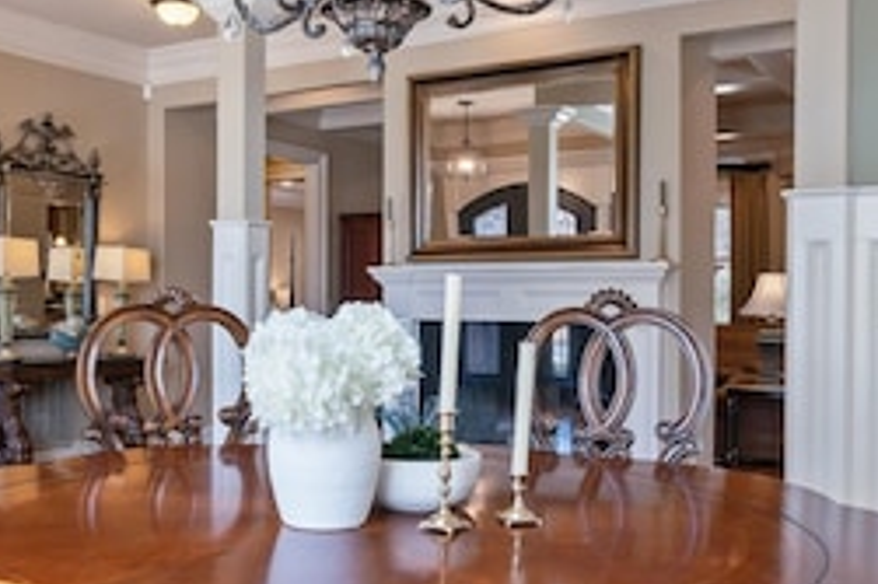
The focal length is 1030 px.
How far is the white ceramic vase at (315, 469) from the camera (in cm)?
144.7
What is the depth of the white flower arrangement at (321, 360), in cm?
137.3
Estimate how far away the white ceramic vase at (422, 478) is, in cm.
157.7
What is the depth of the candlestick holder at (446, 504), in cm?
149.2
